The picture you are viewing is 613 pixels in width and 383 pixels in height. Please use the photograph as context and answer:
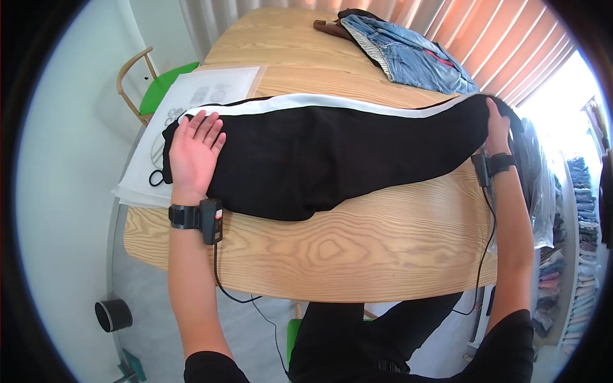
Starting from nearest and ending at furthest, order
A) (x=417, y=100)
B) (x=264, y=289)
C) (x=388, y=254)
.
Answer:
(x=264, y=289) < (x=388, y=254) < (x=417, y=100)

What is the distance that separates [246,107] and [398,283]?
1.585ft

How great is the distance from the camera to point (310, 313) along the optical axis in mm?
498

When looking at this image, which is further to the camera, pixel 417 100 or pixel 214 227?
pixel 417 100

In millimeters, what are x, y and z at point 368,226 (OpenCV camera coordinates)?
(96, 51, 360)

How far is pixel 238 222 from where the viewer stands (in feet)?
1.08

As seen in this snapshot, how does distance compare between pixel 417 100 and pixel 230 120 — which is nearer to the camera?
pixel 230 120

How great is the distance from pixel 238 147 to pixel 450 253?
499mm

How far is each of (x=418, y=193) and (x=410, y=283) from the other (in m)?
0.19

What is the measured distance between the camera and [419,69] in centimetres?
54.5

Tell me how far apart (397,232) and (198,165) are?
1.247ft

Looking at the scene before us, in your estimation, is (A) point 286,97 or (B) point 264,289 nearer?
(B) point 264,289

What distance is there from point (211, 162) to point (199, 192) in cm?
6.4

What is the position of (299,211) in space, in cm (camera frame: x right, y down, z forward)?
(-2.9, 2.1, 31.8)

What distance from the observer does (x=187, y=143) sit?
252 millimetres

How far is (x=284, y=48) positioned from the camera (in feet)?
1.65

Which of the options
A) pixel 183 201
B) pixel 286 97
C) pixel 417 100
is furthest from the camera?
pixel 417 100

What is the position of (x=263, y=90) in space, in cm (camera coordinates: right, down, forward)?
(-13.5, -27.4, 42.7)

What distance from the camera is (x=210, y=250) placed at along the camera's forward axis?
29.4 centimetres

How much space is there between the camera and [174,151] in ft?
0.75

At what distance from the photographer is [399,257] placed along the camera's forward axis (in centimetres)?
35.0

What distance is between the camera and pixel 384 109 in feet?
1.39

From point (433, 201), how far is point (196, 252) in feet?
1.56
